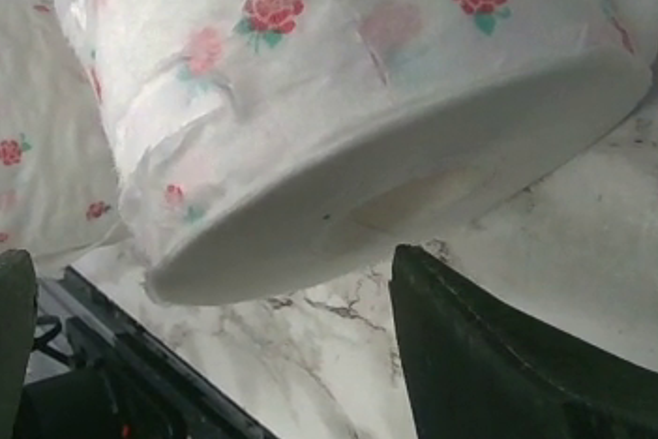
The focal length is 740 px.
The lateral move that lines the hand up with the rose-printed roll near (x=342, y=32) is 22 mm to the right.
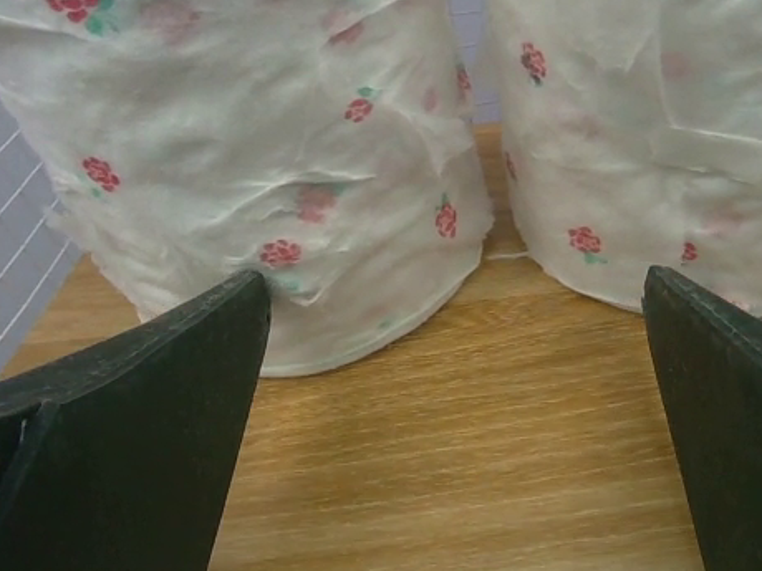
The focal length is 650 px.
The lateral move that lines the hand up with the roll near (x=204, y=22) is 42 mm to the left.
